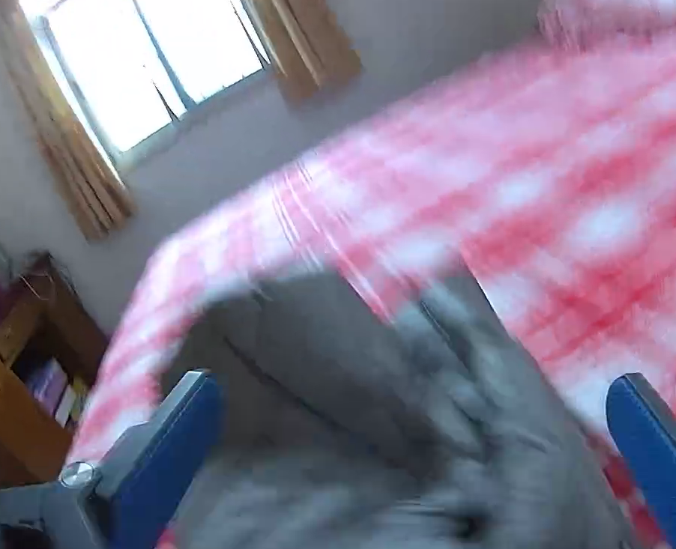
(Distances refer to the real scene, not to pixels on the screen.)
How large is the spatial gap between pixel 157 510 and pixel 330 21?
2.149 metres

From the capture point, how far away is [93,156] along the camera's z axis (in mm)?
1912

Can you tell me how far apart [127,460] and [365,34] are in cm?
222.9

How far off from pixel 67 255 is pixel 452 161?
2083 mm

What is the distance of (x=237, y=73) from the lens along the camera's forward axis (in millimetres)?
2059

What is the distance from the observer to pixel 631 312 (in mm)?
320

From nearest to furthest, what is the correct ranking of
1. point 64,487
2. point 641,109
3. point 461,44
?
point 64,487 < point 641,109 < point 461,44

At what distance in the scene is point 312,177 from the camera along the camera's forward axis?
4.039 feet

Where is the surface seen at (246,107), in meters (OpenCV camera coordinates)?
(-0.449, -0.769, 2.041)

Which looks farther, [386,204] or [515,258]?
[386,204]

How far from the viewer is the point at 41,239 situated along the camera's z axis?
2.049m

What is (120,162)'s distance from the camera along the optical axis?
2.042 meters

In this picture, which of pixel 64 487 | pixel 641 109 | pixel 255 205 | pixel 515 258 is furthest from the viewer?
pixel 255 205

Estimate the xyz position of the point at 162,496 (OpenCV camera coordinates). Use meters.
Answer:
(-0.039, 0.047, 0.085)

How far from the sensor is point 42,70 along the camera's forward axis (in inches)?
66.78

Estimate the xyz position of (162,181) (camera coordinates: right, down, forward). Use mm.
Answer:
(-863, -430, 2096)

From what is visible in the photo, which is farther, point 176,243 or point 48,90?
point 48,90

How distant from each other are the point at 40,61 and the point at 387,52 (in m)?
1.703

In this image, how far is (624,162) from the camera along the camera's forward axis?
498 mm

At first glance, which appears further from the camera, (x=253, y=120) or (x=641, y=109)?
(x=253, y=120)

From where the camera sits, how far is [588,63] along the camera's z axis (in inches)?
36.87

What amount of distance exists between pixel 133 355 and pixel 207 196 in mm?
1484

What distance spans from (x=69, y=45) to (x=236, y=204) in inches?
57.19
